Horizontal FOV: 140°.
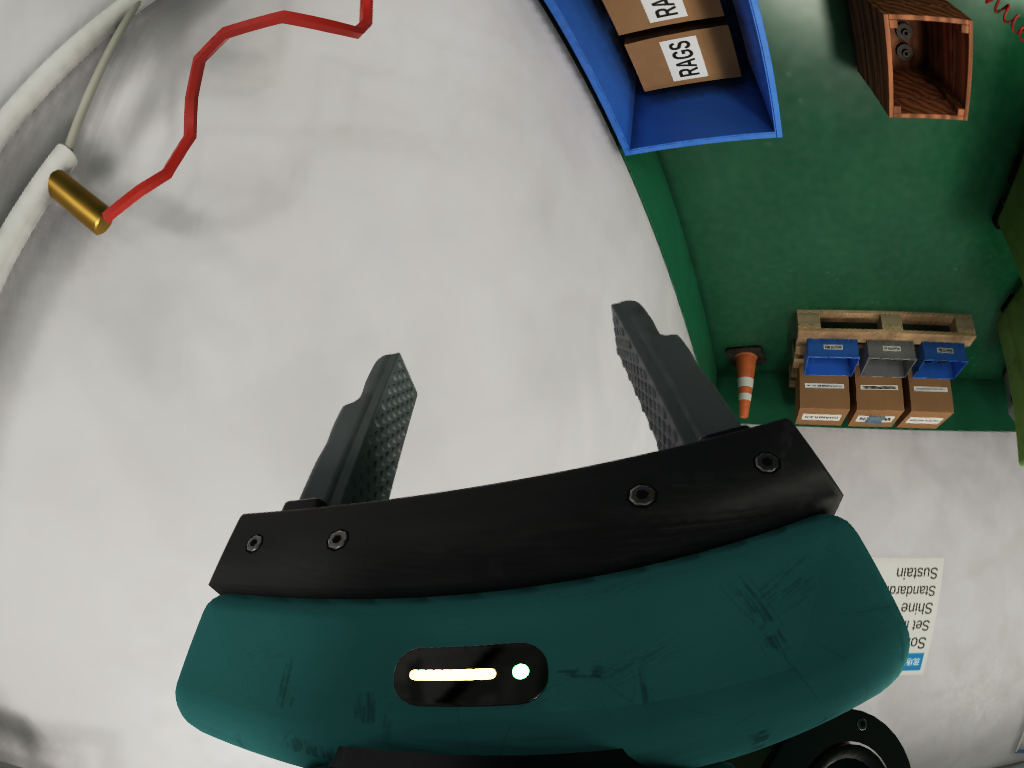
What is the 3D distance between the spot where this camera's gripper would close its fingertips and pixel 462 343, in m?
0.361

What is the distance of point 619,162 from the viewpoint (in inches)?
40.21

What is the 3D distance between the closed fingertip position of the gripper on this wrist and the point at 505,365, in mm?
433

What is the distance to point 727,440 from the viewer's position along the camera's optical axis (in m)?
0.062

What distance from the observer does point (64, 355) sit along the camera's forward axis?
0.522ft

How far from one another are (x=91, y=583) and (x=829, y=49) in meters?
1.816

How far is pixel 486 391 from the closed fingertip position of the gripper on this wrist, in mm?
399

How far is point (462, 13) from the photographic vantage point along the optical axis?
460mm

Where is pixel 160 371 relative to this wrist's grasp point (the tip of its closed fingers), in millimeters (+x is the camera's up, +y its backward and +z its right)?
(-3, -71, -248)

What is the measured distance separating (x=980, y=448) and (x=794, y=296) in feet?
6.641

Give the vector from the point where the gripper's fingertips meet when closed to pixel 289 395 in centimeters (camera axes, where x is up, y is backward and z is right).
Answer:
(-2.2, -16.6, -18.6)

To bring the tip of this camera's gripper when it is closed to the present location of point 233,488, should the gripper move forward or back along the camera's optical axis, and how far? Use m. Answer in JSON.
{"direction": "forward", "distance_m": 0.120}

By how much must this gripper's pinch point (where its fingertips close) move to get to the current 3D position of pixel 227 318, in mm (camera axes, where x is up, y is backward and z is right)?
(38, -115, -217)

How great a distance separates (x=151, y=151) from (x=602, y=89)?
37.55 inches

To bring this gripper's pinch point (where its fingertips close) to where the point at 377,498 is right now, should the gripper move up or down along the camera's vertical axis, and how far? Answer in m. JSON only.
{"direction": "down", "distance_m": 0.044}

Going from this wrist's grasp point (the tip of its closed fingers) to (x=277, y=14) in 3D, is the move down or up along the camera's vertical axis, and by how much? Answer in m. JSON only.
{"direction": "up", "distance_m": 0.180}

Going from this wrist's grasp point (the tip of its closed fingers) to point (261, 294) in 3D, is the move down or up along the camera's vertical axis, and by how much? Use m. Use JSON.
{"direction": "up", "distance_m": 0.060}

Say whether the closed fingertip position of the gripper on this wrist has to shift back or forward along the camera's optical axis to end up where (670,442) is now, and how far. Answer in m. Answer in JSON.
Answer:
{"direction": "back", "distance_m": 0.060}

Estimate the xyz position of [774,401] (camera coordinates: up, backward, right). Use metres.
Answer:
(-0.128, -2.641, 1.914)

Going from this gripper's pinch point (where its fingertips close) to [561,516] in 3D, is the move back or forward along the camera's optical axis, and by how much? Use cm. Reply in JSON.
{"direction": "back", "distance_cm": 9.3}
